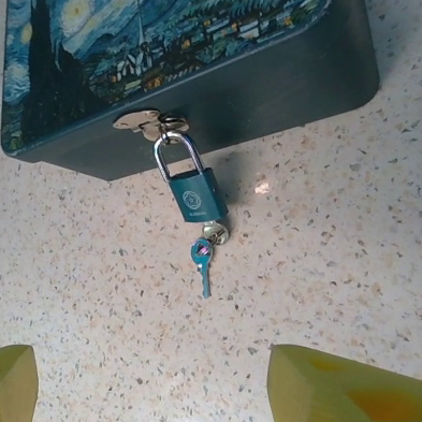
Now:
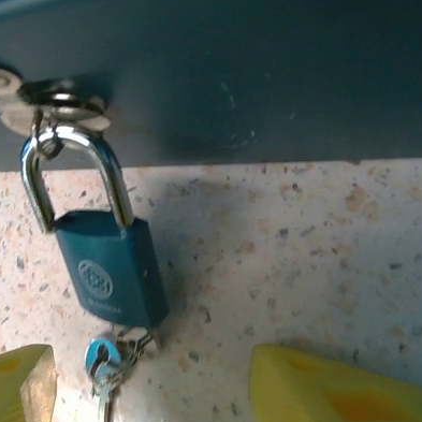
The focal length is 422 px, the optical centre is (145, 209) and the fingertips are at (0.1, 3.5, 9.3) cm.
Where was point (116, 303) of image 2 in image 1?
[203, 209]
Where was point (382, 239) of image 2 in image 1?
[320, 156]
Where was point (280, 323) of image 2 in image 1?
[282, 206]
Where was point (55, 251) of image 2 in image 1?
[166, 205]
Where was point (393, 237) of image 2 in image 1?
[324, 154]
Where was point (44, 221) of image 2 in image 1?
[165, 176]
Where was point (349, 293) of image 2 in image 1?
[309, 184]
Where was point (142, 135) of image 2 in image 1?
[202, 131]
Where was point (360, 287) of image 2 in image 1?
[314, 179]
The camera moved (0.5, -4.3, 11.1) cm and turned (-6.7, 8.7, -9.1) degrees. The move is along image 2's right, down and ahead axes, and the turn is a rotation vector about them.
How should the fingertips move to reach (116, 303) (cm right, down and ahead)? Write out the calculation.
Match in image 1: (203, 209)
Lens distortion: small
Corrected for the turn = (203, 209) rotated by (6.7, -8.7, 9.1) degrees = (142, 164)
Disparity in y = 164 - 303 = -139 px
Pixels from centre = 164 - 209 = -45 px
Depth = (focal length × move down - pixels from centre × move ahead) / disparity = (422 × (-4.3) - (-45) × 11.1) / (-139) = (-1814.6 - (-499.5)) / (-139) = -1315.1 / (-139) = 9.5 cm
Right of the camera = (x - centre x) × depth / focal length = (116 - 145) × 9.5 / 422 = -0.7 cm
Down from the camera = (y - centre y) × depth / focal length = (303 - 209) × 9.5 / 422 = 2.1 cm
Offset = (right, down, depth) - fingertips = (-0.7, 2.1, 9.5) - (0.1, 3.5, 9.3) = (-0.8, -1.4, 0.2) cm
Between the fingers? maybe
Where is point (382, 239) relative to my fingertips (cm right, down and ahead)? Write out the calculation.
Match in image 1: (320, 156)
Lens distortion: small
Corrected for the turn = (320, 156) rotated by (6.7, -8.7, 9.1) degrees = (261, 132)
Disparity in x = 261 - 382 = -121 px
Pixels from centre = 261 - 145 = 116 px
Depth = (focal length × move right - pixels from centre × move ahead) / disparity = (422 × 0.5 - 116 × 11.1) / (-121) = (211 - 1287.6) / (-121) = -1076.6 / (-121) = 8.9 cm
Right of the camera = (x - centre x) × depth / focal length = (382 - 145) × 8.9 / 422 = 5.0 cm
Down from the camera = (y - centre y) × depth / focal length = (239 - 209) × 8.9 / 422 = 0.6 cm
Offset = (right, down, depth) - fingertips = (5.0, 0.6, 8.9) - (0.1, 3.5, 9.3) = (4.9, -2.9, -0.4) cm
Between the fingers? no
